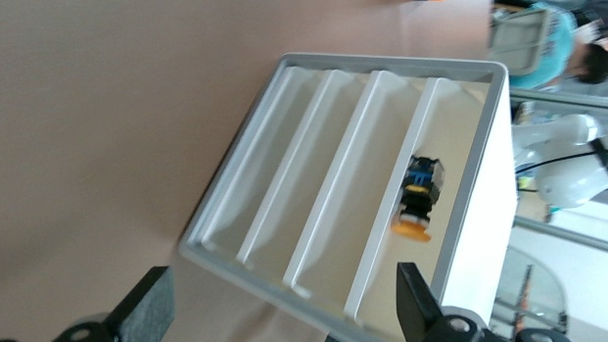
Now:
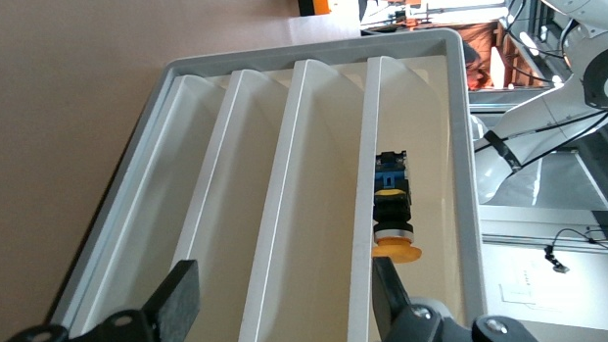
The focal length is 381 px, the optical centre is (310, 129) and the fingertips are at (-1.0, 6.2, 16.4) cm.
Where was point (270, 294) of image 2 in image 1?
[317, 240]
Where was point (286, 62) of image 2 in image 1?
[366, 69]
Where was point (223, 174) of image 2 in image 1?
[308, 146]
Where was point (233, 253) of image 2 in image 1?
[301, 207]
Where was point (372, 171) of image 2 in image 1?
[403, 171]
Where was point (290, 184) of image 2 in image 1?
[348, 165]
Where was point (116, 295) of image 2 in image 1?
[226, 220]
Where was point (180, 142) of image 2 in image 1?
[283, 117]
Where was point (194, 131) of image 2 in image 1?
[295, 108]
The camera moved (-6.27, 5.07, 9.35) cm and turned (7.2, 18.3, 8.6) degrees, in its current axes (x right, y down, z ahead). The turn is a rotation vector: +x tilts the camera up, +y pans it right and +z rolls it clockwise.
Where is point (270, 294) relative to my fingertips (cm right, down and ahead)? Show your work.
Same point in image 1: (317, 240)
Lens distortion: small
Corrected for the turn = (317, 240) rotated by (-7.2, -18.3, -8.6) degrees = (212, 307)
Disparity in x = 212 - 270 = -58 px
Pixels from centre = 212 - 310 = -98 px
Depth = (focal length · move right - pixels from centre · move ahead) / disparity = (381 · (-6.27) - (-98) · 9.35) / (-58) = (-2388.87 - (-916.3)) / (-58) = -1472.57 / (-58) = 25.4 cm
Right of the camera = (x - centre x) · depth / focal length = (270 - 310) · 25.4 / 381 = -2.7 cm
Down from the camera = (y - centre y) · depth / focal length = (294 - 129) · 25.4 / 381 = 11.0 cm
From the fingertips = (right, down, depth) - fingertips = (-2.7, 11.0, 25.4) - (-1.0, 6.2, 16.4) = (-1.7, 4.8, 9.0) cm
Would the fingertips close on that exact spot? no
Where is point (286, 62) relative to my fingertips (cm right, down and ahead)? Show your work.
Same point in image 1: (366, 69)
Lens distortion: small
Corrected for the turn = (366, 69) rotated by (-7.2, -18.3, -8.6) degrees = (238, 119)
Disparity in y = 119 - 62 = 57 px
Pixels from centre = 119 - 129 = -10 px
Depth = (focal length · move down - pixels from centre · move ahead) / disparity = (381 · 5.07 - (-10) · 9.35) / 57 = (1931.67 - (-93.5)) / 57 = 2025.17 / 57 = 35.5 cm
Right of the camera = (x - centre x) · depth / focal length = (286 - 310) · 35.5 / 381 = -2.2 cm
Down from the camera = (y - centre y) · depth / focal length = (62 - 129) · 35.5 / 381 = -6.2 cm
From the fingertips = (right, down, depth) - fingertips = (-2.2, -6.2, 35.5) - (-1.0, 6.2, 16.4) = (-1.2, -12.4, 19.1) cm
Would the fingertips close on that exact spot? no
